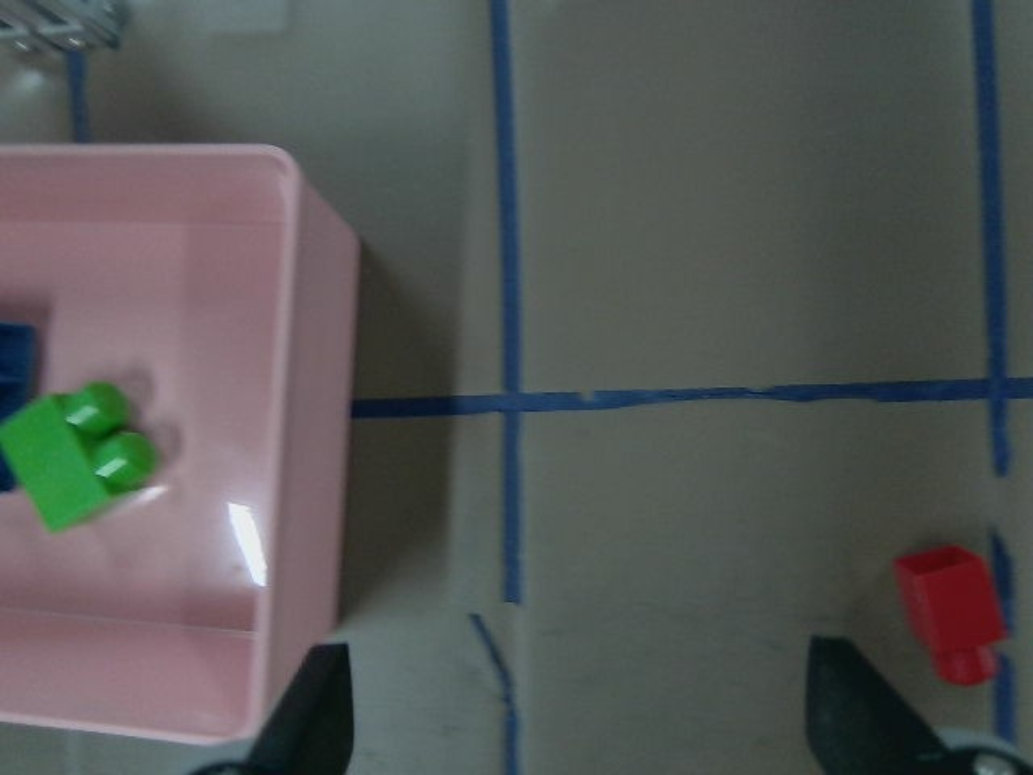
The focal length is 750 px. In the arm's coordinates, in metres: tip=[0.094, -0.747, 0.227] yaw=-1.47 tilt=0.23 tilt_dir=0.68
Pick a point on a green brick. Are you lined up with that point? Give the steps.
Green brick: at (70, 452)
Spot straight below the gripper: (602, 534)
Gap right in the image ≈ -0.268 m
Gap up in the image ≈ 0.046 m
Image right, in the arm's axes = (cos(yaw), sin(yaw)) = (cos(-1.47), sin(-1.47)) = (0.101, -0.995)
Image up, in the arm's axes = (-sin(yaw), cos(yaw)) = (0.995, 0.101)
Move = gap right × image right + gap up × image up = -0.268 × (0.101, -0.995) + 0.046 × (0.995, 0.101) = (0.019, 0.271) m
New position = tip + move = (0.094, -0.747) + (0.019, 0.271) = (0.113, -0.476) m
Length of the move = √(0.019² + 0.271²) = 0.272 m
Lined up (within 0.02 m)? 0.272 ≥ 0.02, so no
